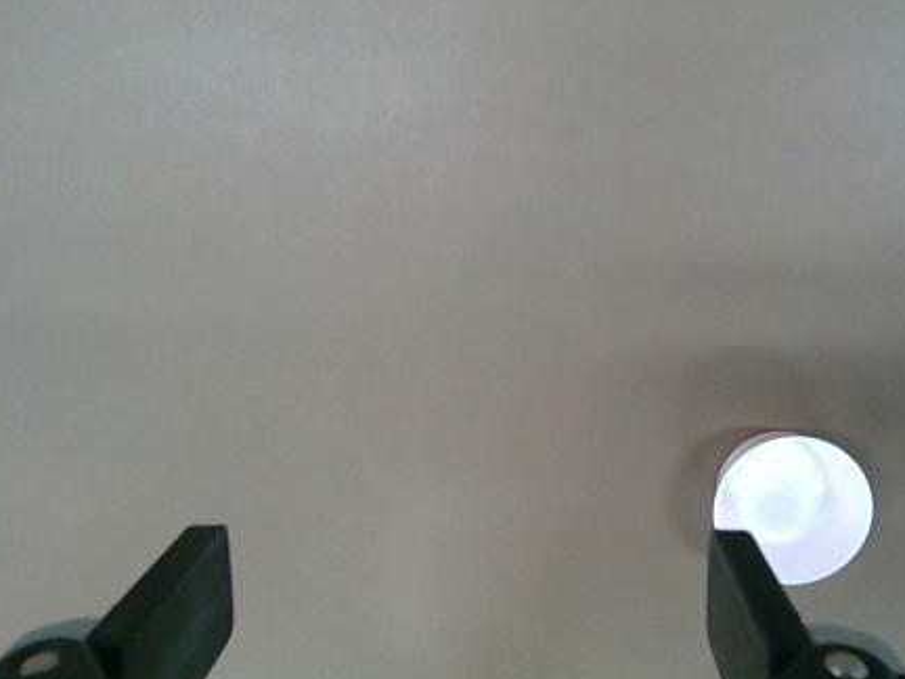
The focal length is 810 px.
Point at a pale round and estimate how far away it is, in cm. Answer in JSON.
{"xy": [797, 506], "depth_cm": 64.1}
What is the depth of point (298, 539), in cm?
67.9
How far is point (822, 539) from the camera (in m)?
0.64
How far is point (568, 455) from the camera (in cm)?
65.6
